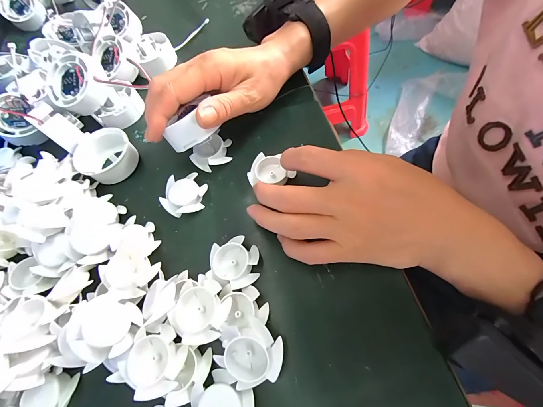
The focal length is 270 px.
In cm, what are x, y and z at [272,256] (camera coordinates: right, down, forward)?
(0.1, 4.2, 21.3)

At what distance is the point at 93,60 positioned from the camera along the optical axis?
0.312m

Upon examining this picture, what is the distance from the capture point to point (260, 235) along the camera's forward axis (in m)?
0.223

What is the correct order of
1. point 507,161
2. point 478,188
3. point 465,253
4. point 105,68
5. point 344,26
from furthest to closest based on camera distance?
point 105,68 → point 344,26 → point 478,188 → point 507,161 → point 465,253

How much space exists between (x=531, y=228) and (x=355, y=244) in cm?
13.3

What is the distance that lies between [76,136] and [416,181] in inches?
12.01

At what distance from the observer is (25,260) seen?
229mm

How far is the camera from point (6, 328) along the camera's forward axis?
0.594ft

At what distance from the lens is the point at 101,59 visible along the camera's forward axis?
320 mm

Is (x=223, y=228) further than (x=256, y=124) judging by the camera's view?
No

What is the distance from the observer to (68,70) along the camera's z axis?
27.2 cm

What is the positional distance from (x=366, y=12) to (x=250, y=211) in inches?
9.75

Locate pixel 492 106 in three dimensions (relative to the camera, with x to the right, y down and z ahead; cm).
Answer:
(16.4, -7.2, 20.2)

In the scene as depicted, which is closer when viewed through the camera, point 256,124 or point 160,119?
point 160,119

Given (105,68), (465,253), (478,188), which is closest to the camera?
(465,253)

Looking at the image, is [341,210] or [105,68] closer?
[341,210]

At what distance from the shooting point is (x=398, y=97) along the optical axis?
3.883 feet

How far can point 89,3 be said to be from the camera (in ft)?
1.375

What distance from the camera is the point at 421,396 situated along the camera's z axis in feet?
0.533

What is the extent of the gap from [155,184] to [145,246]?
0.223 ft

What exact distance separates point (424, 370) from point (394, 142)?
1.053 meters

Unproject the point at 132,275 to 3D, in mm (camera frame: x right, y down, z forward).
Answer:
(-107, 55, 208)

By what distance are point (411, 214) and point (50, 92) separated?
0.351 m
